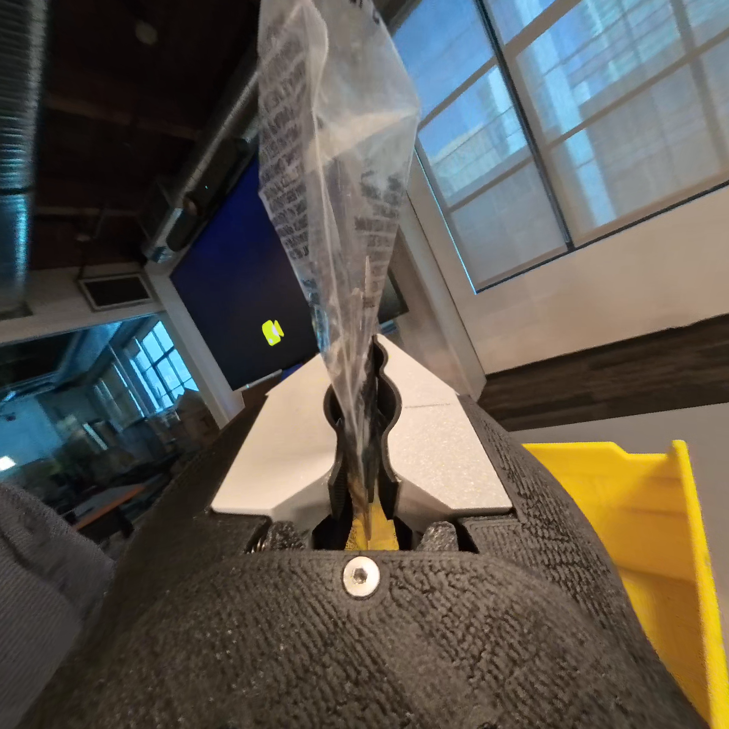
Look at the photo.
**Question:** Pixel <616, 65> from the silver duct @ <16, 150>, distance?
a) 2.43 m
b) 5.16 m
c) 3.54 m
**Answer:** c

**Question:** Tell me the distance between the camera and the yellow bin @ <639, 524>.
a) 0.46 m
b) 0.22 m
**Answer:** b

**Question:** Please report the distance between the lens and the silver duct @ <16, 150>.
a) 3.85 m
b) 1.78 m
c) 0.82 m
d) 8.31 m
**Answer:** b

**Question:** Let me know the depth of pixel <439, 146>.
a) 2.40 m
b) 1.21 m
c) 3.37 m
d) 1.70 m
**Answer:** a

**Question:** distance from camera to the dark wall screen @ <236, 284>?
a) 0.44 m
b) 0.91 m
c) 0.21 m
d) 1.87 m
**Answer:** d

